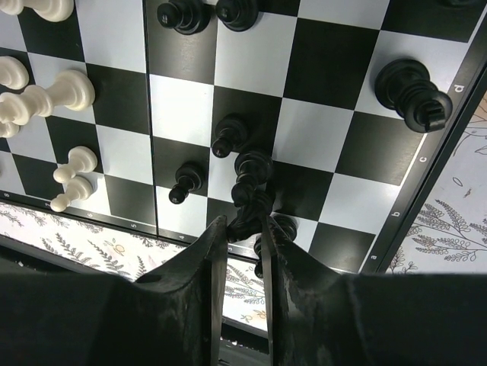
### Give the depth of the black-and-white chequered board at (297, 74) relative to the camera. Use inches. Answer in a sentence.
The black-and-white chequered board at (297, 74) appears at a camera distance of 4.9 in.

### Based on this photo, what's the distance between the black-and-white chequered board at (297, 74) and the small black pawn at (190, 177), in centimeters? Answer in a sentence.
The 3D distance between the black-and-white chequered board at (297, 74) and the small black pawn at (190, 177) comes to 7.3 cm.

